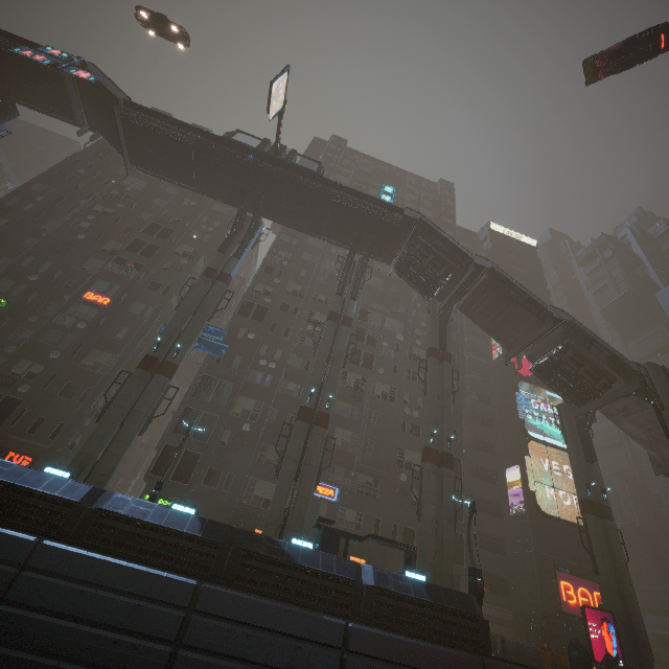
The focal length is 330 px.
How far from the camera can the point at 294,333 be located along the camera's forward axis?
34312 mm

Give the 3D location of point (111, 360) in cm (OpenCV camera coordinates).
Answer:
(-1869, 214, 2802)

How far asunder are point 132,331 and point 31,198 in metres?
18.3

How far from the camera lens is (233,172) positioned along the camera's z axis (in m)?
28.1

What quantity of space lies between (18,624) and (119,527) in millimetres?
3480

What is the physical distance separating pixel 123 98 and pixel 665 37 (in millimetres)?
37503

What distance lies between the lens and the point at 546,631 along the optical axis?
25797 millimetres

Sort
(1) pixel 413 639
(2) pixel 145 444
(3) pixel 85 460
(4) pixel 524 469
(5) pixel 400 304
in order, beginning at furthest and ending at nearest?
(2) pixel 145 444 → (5) pixel 400 304 → (4) pixel 524 469 → (3) pixel 85 460 → (1) pixel 413 639

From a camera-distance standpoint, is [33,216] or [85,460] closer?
[85,460]

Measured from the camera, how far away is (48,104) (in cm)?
3002

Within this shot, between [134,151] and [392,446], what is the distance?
34.1 metres

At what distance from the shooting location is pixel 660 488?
48.0m

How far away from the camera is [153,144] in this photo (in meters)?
27.7

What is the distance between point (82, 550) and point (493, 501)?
32998 mm

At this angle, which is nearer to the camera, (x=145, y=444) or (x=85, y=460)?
(x=85, y=460)

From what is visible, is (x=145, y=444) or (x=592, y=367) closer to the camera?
(x=592, y=367)

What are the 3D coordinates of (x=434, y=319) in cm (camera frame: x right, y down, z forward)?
(931, -141, 3120)

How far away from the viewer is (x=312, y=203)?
28.8 m

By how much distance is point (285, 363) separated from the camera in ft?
105

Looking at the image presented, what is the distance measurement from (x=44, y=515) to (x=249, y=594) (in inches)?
336

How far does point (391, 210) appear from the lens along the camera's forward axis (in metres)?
28.6

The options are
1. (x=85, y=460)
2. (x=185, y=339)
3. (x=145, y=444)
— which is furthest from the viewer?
(x=145, y=444)

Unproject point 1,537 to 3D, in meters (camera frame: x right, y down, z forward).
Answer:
(-11.87, 7.25, 11.92)
